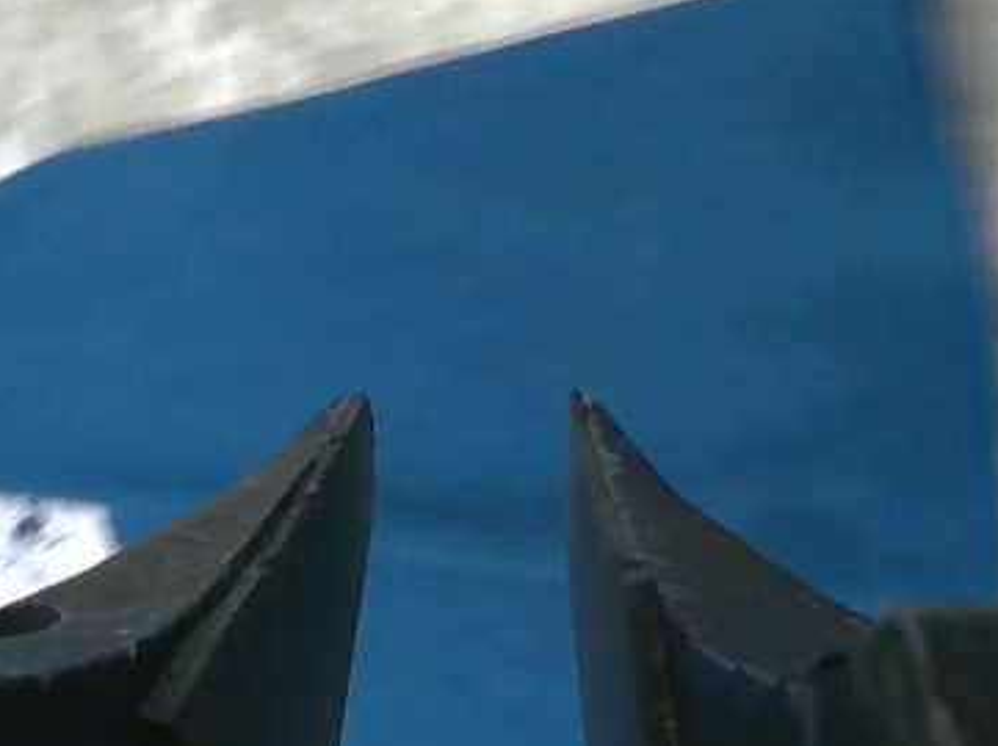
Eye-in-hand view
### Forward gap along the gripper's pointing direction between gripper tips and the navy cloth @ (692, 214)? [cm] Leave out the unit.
7.3

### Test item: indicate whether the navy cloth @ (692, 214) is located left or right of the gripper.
right

